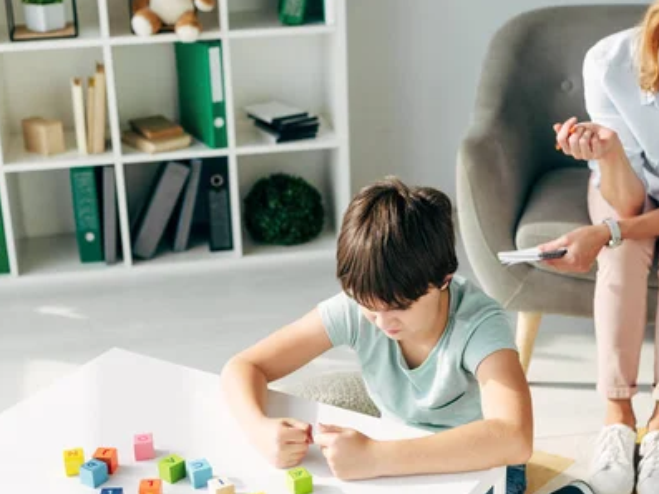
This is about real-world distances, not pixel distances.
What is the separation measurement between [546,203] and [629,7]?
0.59m

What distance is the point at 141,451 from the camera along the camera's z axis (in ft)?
4.97

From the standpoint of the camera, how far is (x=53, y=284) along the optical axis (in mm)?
3170

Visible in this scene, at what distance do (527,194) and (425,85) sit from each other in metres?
0.91

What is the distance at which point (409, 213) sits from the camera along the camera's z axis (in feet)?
4.94

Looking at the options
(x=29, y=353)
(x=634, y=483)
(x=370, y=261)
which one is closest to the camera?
(x=370, y=261)

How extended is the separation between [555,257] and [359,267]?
797 millimetres

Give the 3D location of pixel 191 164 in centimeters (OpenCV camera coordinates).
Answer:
(-37, -22, 319)

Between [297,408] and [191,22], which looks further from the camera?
[191,22]

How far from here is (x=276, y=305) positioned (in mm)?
2987

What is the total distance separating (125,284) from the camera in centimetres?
315

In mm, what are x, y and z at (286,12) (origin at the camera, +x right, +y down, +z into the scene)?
(-112, -610, 3085)

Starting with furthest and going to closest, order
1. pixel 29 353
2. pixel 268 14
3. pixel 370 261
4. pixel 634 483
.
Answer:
pixel 268 14, pixel 29 353, pixel 634 483, pixel 370 261

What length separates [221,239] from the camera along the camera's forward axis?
326 centimetres

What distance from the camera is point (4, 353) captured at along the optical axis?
278 centimetres

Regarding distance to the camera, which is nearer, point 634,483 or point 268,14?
point 634,483

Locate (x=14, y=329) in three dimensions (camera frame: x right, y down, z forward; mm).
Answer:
(-775, 202, 2914)

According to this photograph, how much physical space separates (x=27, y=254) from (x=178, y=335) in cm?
69

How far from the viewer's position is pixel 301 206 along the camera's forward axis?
10.7 ft

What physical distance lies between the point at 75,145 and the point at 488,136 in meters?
1.25

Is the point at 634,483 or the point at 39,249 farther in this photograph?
the point at 39,249

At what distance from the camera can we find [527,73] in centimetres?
274

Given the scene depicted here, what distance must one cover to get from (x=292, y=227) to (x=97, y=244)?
1.75ft
